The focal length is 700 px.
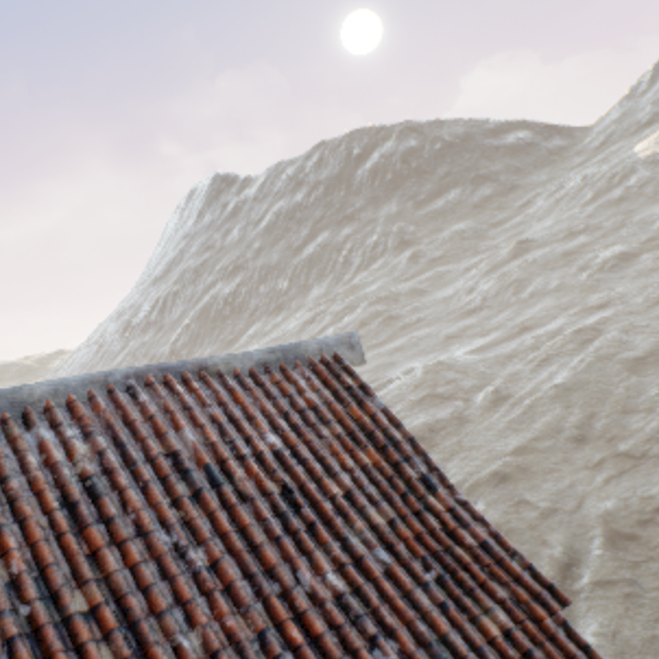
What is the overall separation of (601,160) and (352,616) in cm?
9176

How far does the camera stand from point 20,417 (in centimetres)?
522

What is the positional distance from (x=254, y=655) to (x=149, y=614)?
76 cm

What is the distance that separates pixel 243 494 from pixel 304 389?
1.74 m

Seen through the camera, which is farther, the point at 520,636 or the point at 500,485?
the point at 500,485

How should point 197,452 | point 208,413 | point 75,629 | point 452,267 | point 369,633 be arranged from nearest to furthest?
point 75,629, point 369,633, point 197,452, point 208,413, point 452,267

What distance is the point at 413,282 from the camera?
254ft

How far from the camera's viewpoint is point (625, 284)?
53.4m

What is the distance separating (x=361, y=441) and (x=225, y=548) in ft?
6.98

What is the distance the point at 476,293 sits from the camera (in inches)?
2579

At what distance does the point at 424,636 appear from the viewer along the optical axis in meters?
5.35

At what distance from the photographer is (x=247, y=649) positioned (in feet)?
15.0

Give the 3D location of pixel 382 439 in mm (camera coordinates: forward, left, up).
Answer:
(7065, -470, -1126)

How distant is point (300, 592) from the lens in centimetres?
520

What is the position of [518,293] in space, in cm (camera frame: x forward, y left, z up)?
(6049, -1432, 244)

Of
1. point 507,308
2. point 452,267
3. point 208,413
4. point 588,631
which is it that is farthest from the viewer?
point 452,267

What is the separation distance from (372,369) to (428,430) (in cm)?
1599

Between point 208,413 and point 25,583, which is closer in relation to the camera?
point 25,583

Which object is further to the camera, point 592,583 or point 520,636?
point 592,583

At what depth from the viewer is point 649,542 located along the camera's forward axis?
28450 mm

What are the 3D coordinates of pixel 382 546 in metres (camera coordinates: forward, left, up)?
(5.99, -0.41, -1.87)

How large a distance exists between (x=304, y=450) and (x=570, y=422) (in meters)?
33.3

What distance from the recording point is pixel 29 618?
401cm
